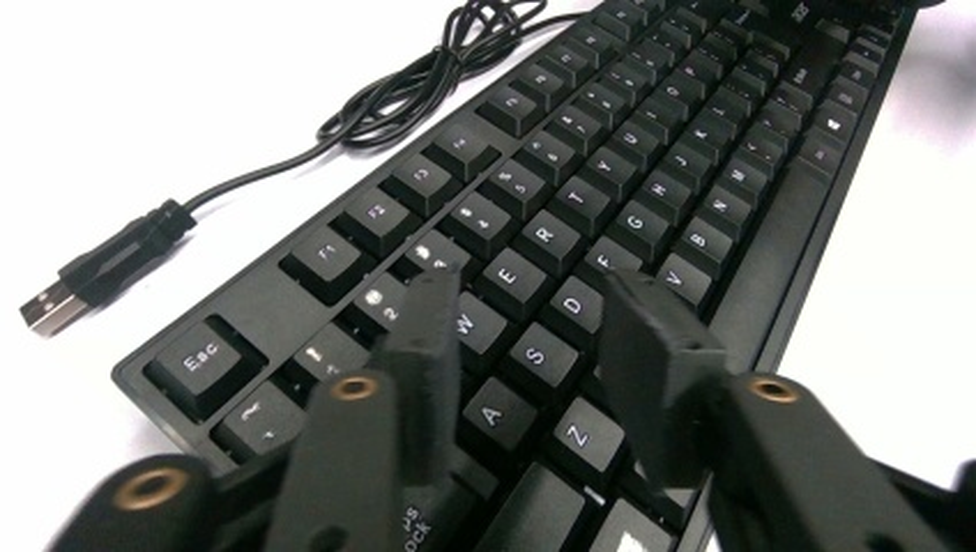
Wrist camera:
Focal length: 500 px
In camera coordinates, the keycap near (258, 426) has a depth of 10.5 centimeters.
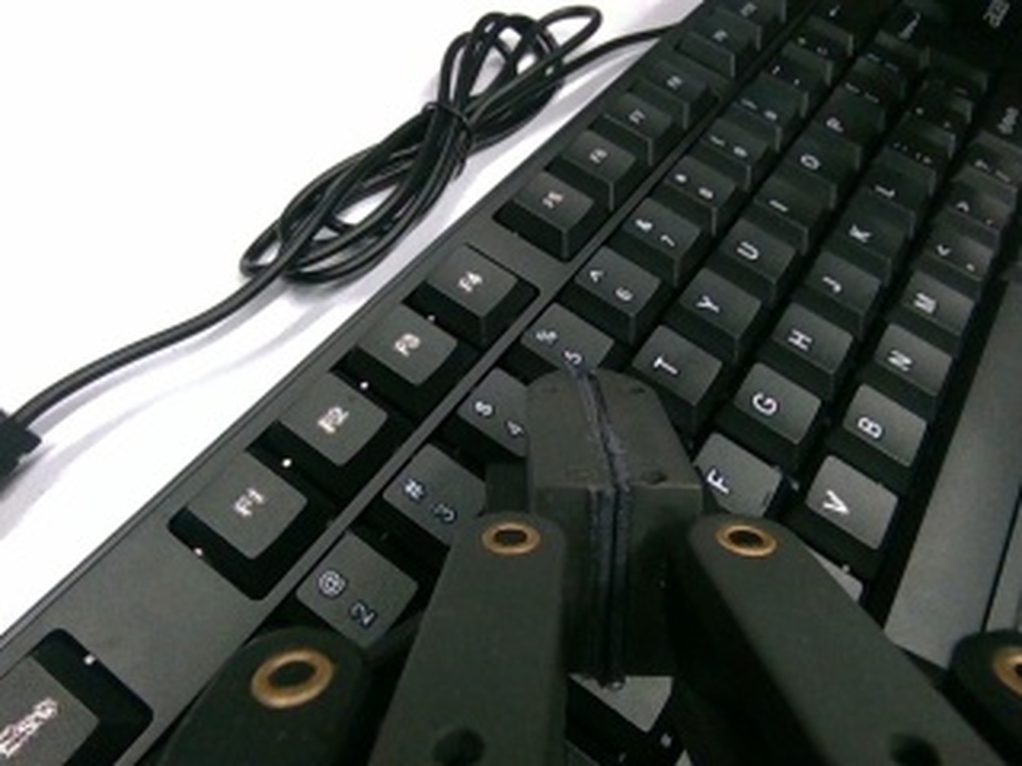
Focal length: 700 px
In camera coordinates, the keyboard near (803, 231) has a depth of 15.6 centimeters.
